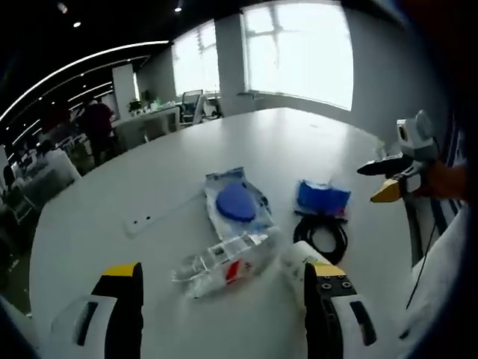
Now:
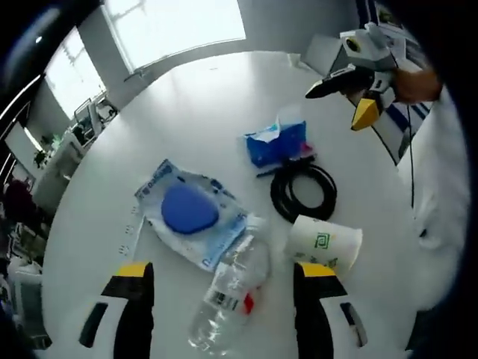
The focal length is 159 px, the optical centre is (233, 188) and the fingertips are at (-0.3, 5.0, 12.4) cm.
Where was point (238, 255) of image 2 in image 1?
[250, 239]
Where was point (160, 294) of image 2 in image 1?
[179, 233]
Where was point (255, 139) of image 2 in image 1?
[306, 184]
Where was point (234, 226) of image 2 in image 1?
[257, 229]
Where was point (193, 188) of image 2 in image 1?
[248, 194]
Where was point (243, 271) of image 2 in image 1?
[247, 247]
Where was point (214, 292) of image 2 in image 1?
[218, 247]
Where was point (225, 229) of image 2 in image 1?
[250, 228]
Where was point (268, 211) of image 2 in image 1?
[287, 235]
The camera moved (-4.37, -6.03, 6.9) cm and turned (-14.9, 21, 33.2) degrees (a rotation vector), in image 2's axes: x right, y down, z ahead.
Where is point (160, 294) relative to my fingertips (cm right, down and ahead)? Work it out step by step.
In image 1: (179, 233)
Lens distortion: too large to triangulate
Estimated depth: about 20.2 cm
Right of the camera: about -12.1 cm
Down from the camera: about 17.8 cm
Offset = (right, down, depth) - fingertips = (-12.1, 17.8, 20.2) - (-0.3, 5.0, 12.4) = (-11.8, 12.8, 7.8) cm
If I closed now, would that point be between the fingertips? no
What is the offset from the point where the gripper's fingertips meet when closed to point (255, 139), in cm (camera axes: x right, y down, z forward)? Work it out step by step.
In image 1: (306, 184)
Lens distortion: too large to triangulate
Estimated depth: about 27.6 cm
Right of the camera: about 4.1 cm
Down from the camera: about -8.8 cm
Offset = (right, down, depth) - fingertips = (4.1, -8.8, 27.6) - (-0.3, 5.0, 12.4) = (4.4, -13.8, 15.2) cm
If I closed now, would that point be between the fingertips? no
